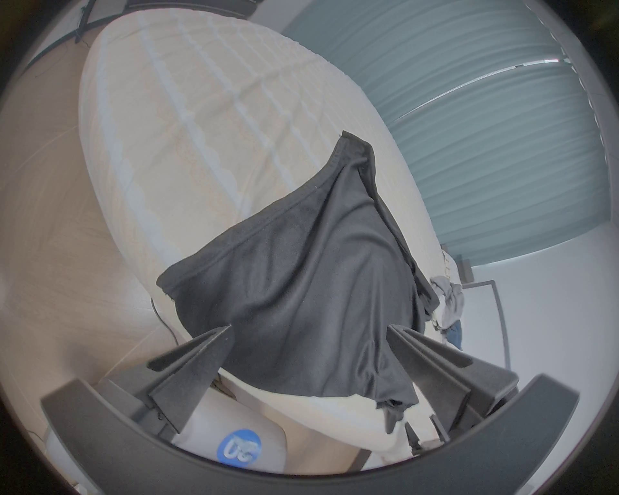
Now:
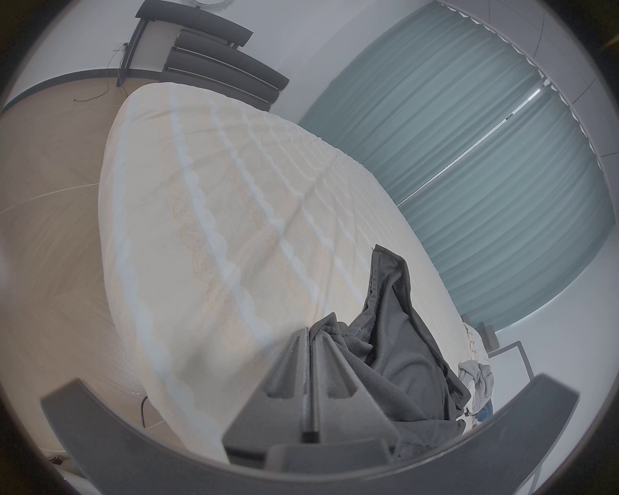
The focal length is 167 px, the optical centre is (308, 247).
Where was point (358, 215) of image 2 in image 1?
[329, 107]
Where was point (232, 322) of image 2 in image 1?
[184, 145]
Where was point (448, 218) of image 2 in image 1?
[438, 145]
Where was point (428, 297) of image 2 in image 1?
[402, 204]
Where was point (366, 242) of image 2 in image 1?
[333, 128]
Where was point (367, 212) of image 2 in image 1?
[341, 109]
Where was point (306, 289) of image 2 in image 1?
[256, 137]
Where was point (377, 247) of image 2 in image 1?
[344, 133]
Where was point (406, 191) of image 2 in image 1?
[397, 111]
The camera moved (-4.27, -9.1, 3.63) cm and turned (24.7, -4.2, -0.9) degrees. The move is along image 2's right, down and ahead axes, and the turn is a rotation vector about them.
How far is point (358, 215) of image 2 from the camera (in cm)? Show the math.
Match in image 1: (329, 107)
Lens distortion: too large to triangulate
Estimated depth ≈ 40.6 cm
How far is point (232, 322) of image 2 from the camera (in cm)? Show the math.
Match in image 1: (184, 145)
Lens distortion: too large to triangulate
Estimated depth ≈ 11.1 cm
